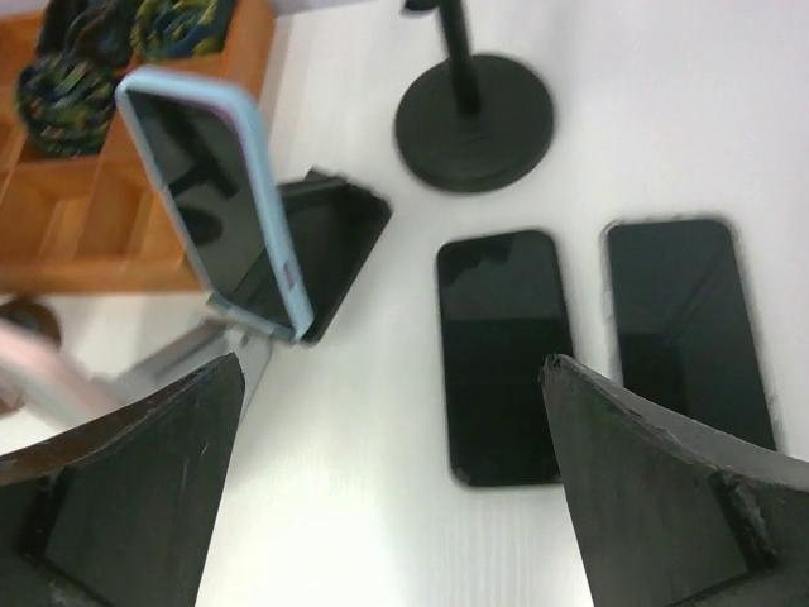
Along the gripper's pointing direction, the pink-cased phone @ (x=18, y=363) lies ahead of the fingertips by 31 millimetres.
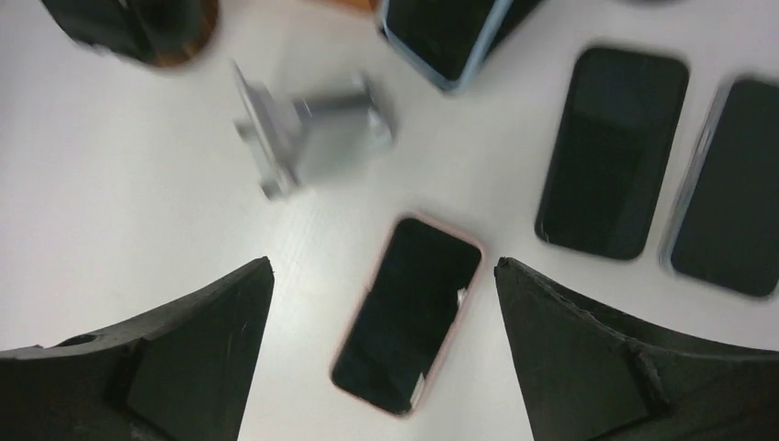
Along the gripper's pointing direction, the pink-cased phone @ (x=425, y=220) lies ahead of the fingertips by 109 millimetres.
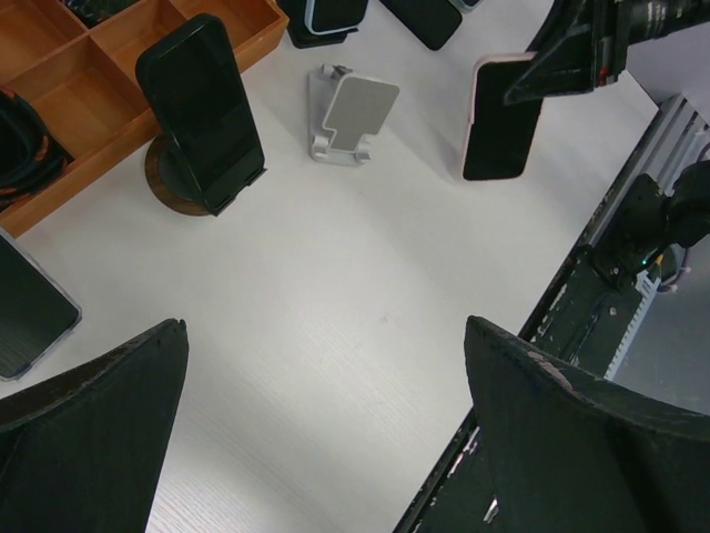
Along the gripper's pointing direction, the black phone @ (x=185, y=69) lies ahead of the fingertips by 234 millimetres.
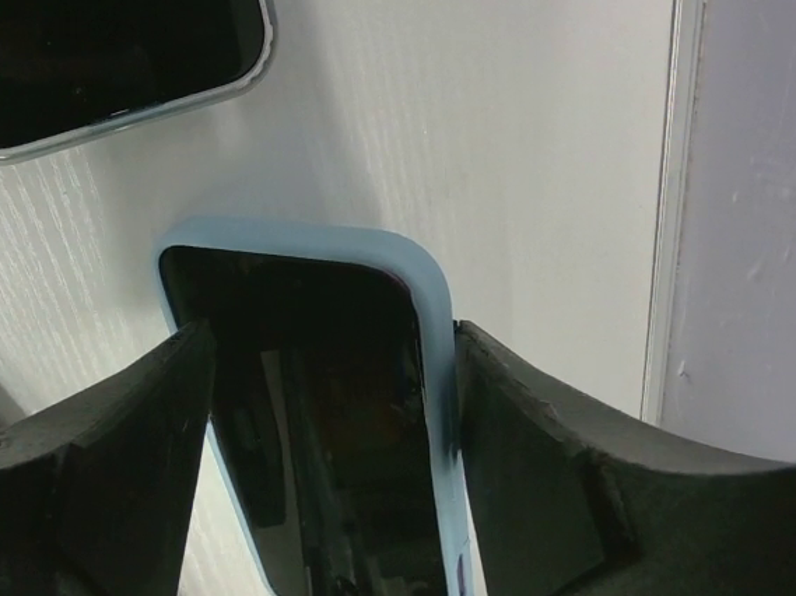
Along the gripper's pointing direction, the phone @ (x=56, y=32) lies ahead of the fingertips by 29 millimetres.
